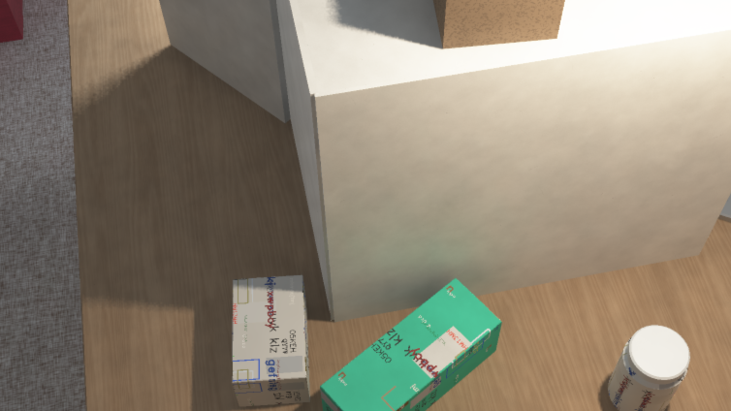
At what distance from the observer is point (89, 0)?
4.817ft

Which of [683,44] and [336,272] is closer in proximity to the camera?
[683,44]

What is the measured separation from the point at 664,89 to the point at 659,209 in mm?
219

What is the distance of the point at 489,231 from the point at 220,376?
346 mm

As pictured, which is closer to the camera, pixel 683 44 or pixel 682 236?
pixel 683 44

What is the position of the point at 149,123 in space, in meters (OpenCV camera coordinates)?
(-0.289, -0.110, 1.338)

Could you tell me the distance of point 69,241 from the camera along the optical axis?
212.9 cm

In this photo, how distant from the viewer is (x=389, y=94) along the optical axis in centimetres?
84.7

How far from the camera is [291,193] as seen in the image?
50.04 inches

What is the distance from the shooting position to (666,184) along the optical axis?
1060mm

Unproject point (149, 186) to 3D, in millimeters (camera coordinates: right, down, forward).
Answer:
(-277, -24, 1280)

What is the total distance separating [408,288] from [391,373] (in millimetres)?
121

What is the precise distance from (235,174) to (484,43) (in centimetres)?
51.9

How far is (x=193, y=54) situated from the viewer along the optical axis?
138.4 cm

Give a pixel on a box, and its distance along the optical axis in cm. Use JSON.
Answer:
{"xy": [270, 341], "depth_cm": 108.1}

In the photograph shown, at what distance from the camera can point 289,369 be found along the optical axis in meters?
1.062

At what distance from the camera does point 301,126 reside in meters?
1.085

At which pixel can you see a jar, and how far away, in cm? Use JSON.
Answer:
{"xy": [649, 372], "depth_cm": 101.0}

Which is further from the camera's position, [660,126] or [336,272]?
[336,272]
